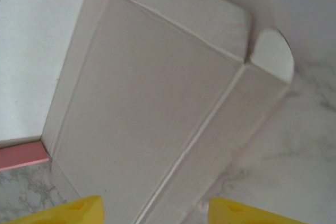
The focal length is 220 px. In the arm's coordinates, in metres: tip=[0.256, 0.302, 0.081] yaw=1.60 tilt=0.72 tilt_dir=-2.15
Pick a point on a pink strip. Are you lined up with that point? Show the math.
Pink strip: pixel (8, 157)
Where the gripper would land, going straight down: (215, 173)
Offset right in the picture ~ -0.207 m
Offset up in the picture ~ -0.007 m (measured in the arm's xy plane; from this camera angle, the point appears above the landing spot)
Picture right, in the arm's axes = (cos(yaw), sin(yaw)) = (cos(1.60), sin(1.60)) = (-0.029, 1.000)
Picture up, in the arm's axes = (-sin(yaw), cos(yaw)) = (-1.000, -0.029)
Move = offset right * picture right + offset up * picture up = -0.207 * (-0.029, 1.000) + (-0.007) * (-1.000, -0.029) = (0.013, -0.207) m
Target = tip + move = (0.256, 0.302) + (0.013, -0.207) = (0.269, 0.095) m
Distance to move = sqrt(0.013**2 + (-0.207)**2) = 0.207 m
Lined up (within 0.02 m)? 0.207 >= 0.02, so no
